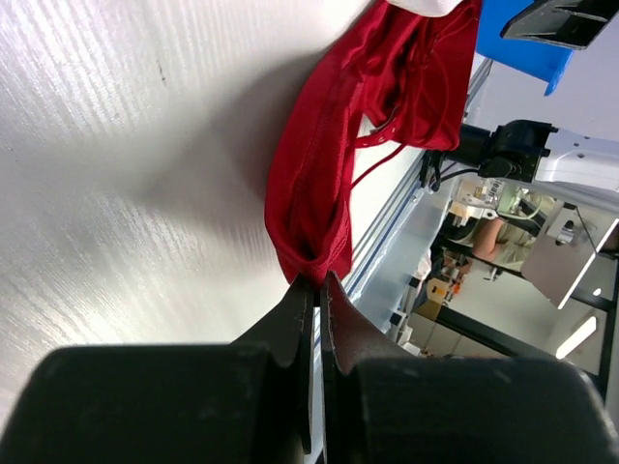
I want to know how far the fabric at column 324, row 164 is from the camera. 16.1 cm
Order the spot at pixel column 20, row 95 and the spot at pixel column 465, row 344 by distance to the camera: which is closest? the spot at pixel column 20, row 95
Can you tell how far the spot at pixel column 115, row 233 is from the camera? 13.2 cm
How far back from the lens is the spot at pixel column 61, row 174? 10.7 cm
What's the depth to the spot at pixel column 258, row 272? 24.2 cm
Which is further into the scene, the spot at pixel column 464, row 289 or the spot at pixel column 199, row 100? the spot at pixel column 464, row 289
